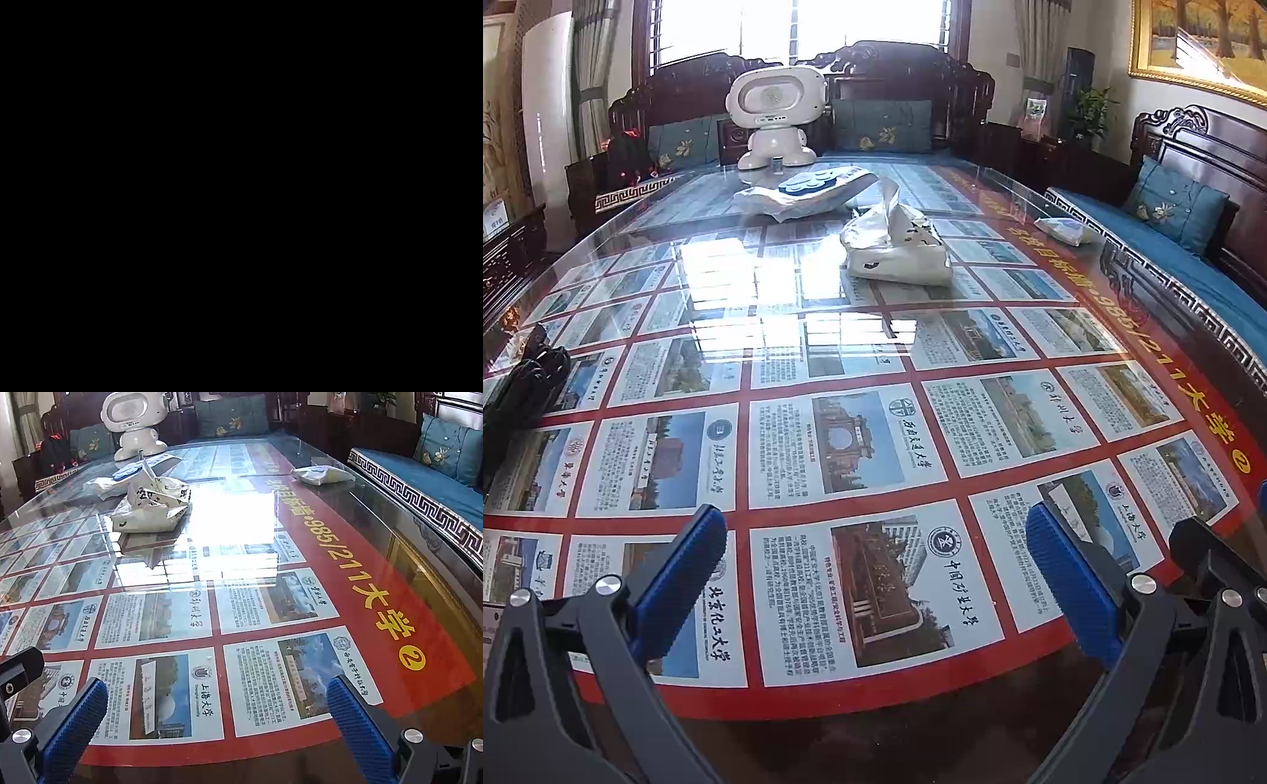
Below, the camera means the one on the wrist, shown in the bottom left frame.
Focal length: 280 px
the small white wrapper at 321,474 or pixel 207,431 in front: The small white wrapper at 321,474
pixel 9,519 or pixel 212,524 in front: Pixel 212,524
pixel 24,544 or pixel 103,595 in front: Pixel 103,595
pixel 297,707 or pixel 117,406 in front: Pixel 297,707
